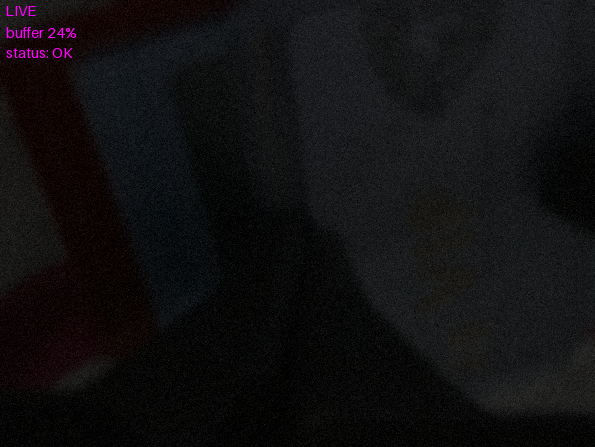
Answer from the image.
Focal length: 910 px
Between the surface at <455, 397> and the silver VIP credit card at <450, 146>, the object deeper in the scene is the silver VIP credit card at <450, 146>.
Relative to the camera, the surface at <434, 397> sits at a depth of 8 centimeters.
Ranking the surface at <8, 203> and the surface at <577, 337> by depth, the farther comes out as the surface at <577, 337>.
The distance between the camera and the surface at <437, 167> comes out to 15 centimeters.
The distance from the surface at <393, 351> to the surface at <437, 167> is 6 centimeters.
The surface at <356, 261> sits 16 centimeters from the camera.
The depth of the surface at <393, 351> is 9 centimeters.
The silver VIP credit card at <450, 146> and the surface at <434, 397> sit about 8 centimeters from each other.
